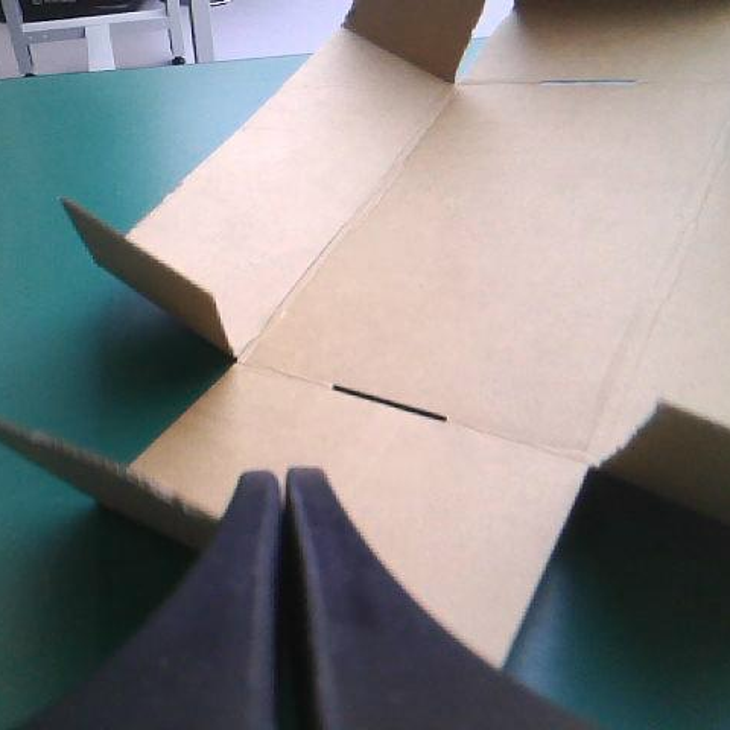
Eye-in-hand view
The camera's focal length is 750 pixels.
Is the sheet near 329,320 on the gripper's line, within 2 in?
no
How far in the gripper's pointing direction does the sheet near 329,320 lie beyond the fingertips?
approx. 10.4 in
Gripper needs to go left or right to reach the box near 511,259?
right
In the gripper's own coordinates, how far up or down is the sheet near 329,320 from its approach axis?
2.5 in down
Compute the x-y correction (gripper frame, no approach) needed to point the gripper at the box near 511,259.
4.8 in right, then 1.3 in down
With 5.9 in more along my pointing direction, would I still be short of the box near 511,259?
yes
